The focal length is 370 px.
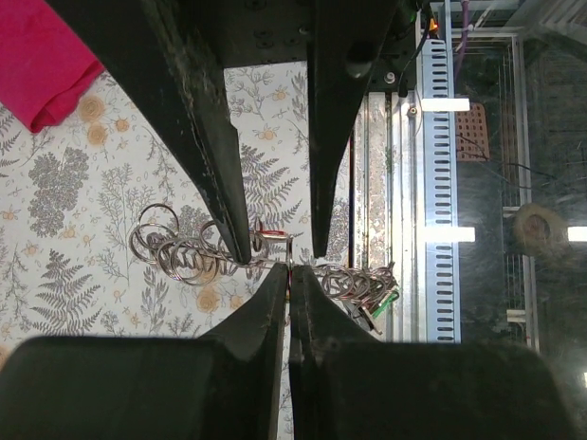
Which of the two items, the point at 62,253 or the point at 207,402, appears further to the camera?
the point at 62,253

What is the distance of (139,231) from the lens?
49.1 centimetres

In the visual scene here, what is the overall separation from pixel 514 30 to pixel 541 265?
31.1 cm

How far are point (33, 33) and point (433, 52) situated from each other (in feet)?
1.849

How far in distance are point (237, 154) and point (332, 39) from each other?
0.072 metres

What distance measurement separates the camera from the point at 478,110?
475mm

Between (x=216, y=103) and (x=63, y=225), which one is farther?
(x=63, y=225)

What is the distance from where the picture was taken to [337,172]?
11.6cm

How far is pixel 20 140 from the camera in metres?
0.529

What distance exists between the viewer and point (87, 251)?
496mm

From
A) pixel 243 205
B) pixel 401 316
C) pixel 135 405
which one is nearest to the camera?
pixel 135 405

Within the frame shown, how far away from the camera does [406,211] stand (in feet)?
1.526

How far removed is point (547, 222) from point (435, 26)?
297mm

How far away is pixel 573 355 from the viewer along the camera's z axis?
0.422m

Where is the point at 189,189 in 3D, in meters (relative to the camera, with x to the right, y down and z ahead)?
(-0.140, -0.041, 0.496)

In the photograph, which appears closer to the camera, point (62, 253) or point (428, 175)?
point (428, 175)

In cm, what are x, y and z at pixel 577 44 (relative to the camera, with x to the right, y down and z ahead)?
(37.3, -23.0, 47.8)

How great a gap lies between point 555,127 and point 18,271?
2.413 ft

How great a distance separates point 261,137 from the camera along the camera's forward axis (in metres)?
0.497

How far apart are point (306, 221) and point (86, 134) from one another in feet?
1.103

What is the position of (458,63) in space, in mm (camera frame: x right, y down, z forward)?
(220, -209, 488)

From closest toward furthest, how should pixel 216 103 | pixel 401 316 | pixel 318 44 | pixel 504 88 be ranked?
pixel 318 44, pixel 216 103, pixel 401 316, pixel 504 88

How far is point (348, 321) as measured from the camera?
0.086 metres
